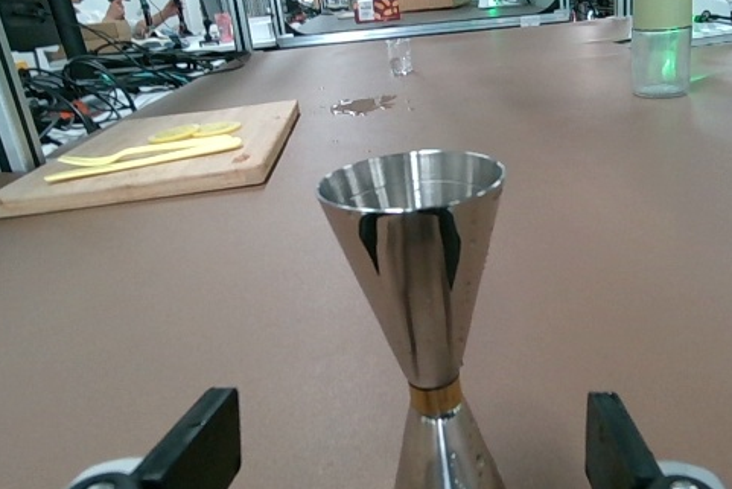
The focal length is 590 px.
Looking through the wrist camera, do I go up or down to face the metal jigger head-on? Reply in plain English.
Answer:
Up, toward the metal jigger.
